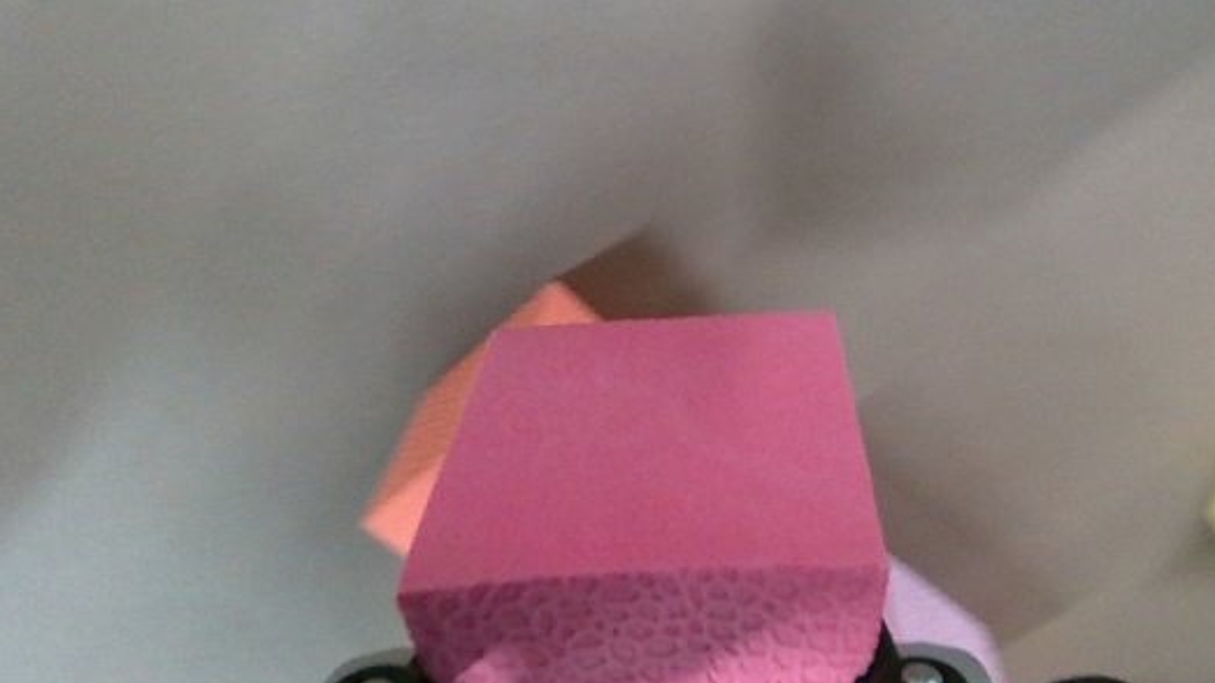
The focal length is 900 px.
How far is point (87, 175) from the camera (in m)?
0.249
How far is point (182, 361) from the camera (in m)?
0.277
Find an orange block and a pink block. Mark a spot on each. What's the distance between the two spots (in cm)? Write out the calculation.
Orange block: at (391, 519), depth ≈ 22.4 cm
Pink block: at (644, 581), depth ≈ 10.7 cm
Difference in the image plane ≈ 7.9 cm
Depth difference = 22.4 - 10.7 = 11.7 cm
Straight-line distance = sqrt(difference in the image plane^2 + depth difference^2) = sqrt(7.9^2 + 11.7^2) = 14.1 cm
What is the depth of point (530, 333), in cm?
15.5
